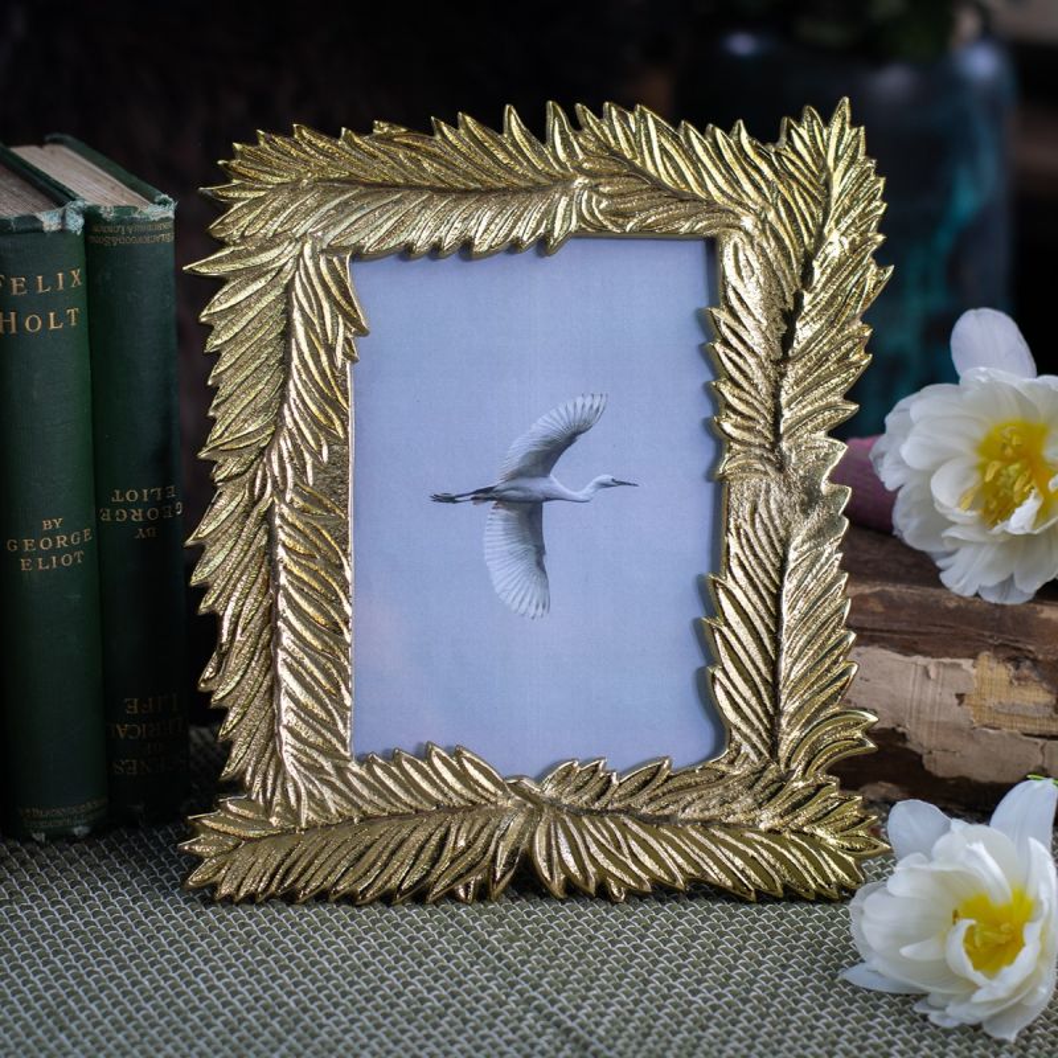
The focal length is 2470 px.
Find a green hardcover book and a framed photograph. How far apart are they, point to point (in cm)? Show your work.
Green hardcover book: pixel (131, 475), depth ≈ 76.9 cm
Framed photograph: pixel (534, 507), depth ≈ 74.2 cm
Offset in the image plane ≈ 12.6 cm
Depth offset = 76.9 − 74.2 = 2.7 cm
Total distance = √(offset in the image plane² + depth offset²) = √(12.6² + 2.7²) = 12.9 cm
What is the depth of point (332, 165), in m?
0.72
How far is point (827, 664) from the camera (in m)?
0.75
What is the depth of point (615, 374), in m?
0.74
